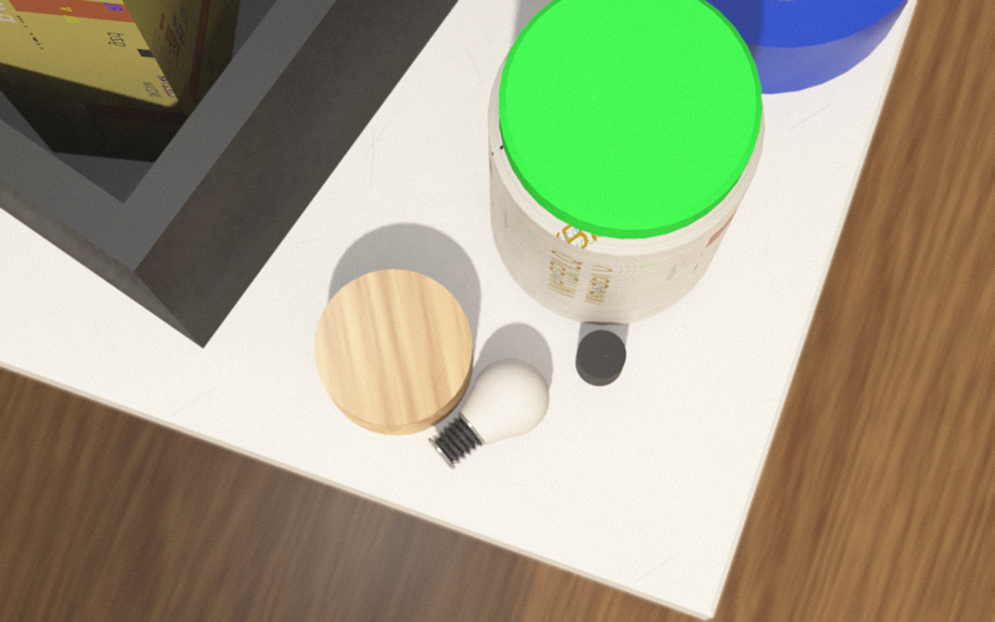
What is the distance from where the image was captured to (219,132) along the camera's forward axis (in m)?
0.514

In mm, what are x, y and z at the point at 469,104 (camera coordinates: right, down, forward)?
(-10, -72, 640)

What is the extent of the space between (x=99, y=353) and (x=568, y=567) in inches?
6.87

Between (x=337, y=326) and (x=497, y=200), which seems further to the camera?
(x=337, y=326)

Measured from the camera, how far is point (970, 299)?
60.38 inches

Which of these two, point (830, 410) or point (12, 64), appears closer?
point (12, 64)

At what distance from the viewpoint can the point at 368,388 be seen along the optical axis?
1.951ft

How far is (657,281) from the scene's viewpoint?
0.559m

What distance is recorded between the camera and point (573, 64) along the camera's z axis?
0.508m

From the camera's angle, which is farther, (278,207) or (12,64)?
(278,207)

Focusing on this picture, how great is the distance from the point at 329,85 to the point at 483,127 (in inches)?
3.35

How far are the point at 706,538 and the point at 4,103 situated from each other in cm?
28.3

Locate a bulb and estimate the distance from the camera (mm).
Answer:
(495, 410), 595 mm

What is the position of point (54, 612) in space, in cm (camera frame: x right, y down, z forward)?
(-35.7, 24.3, 148.5)

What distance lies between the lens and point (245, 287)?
62.3 cm

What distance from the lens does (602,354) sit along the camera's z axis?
606 mm

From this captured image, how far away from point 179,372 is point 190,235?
10.0 centimetres

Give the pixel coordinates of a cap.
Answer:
(600, 358)

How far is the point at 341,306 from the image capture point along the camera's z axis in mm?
600
